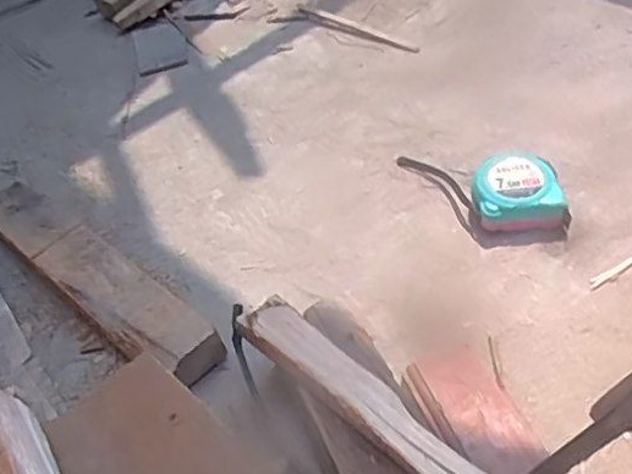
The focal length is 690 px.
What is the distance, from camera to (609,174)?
0.656 meters

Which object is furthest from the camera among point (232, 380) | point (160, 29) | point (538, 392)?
point (160, 29)

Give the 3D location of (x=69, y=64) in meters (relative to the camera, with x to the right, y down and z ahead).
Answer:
(-0.347, -0.244, 0.989)

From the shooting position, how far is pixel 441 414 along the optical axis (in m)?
0.464

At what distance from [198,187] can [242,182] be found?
0.046m

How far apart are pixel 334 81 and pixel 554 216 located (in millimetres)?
349

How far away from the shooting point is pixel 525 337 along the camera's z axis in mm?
546

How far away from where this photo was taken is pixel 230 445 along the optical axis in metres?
0.446

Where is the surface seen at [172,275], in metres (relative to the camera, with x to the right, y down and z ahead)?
(-0.130, 0.035, 0.637)

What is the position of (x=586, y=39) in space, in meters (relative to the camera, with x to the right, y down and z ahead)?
(0.327, -0.239, 0.819)

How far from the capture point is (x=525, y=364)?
20.74 inches

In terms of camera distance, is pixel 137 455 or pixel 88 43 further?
pixel 88 43

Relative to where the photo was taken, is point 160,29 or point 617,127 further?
point 160,29

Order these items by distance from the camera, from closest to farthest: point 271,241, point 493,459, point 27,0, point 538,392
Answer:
1. point 493,459
2. point 538,392
3. point 271,241
4. point 27,0

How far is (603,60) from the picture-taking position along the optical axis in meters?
0.779

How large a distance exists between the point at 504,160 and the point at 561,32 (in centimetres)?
29.7

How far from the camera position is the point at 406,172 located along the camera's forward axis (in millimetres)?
701

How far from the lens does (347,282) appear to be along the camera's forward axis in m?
0.611

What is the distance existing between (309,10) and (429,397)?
0.631m

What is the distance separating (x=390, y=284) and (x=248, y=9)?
1.796 feet

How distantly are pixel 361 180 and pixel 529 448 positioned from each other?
34.8cm

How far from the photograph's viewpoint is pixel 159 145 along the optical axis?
796 millimetres

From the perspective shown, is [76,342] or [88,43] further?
[88,43]
